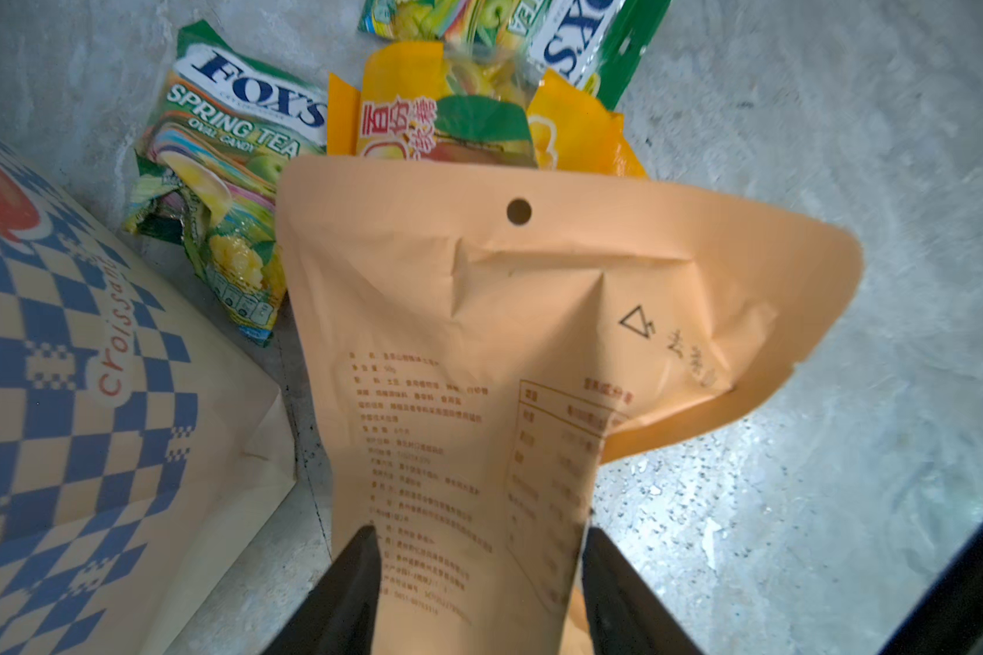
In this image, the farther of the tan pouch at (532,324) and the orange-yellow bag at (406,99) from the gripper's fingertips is the orange-yellow bag.
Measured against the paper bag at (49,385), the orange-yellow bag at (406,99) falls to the right in the image.
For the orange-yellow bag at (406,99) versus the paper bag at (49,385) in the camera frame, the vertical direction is up.
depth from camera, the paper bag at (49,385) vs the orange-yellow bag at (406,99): closer
